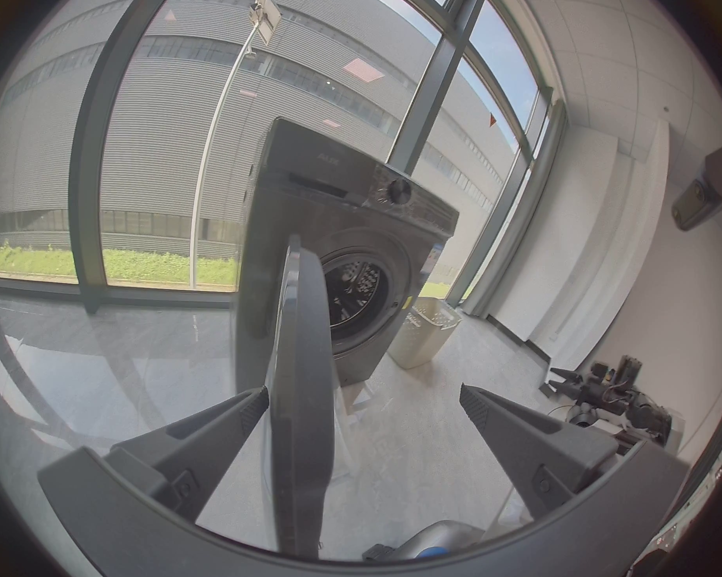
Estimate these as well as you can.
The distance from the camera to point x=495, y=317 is 234.4 centimetres.
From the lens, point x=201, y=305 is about 89.0 centimetres away.
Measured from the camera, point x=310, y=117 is 73.2 centimetres away.
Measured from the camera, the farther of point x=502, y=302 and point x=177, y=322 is point x=502, y=302.
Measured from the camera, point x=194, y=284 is 88.0 centimetres away.
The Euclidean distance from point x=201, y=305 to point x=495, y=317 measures 296.4 centimetres.
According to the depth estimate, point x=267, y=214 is 33.1 centimetres from the camera.
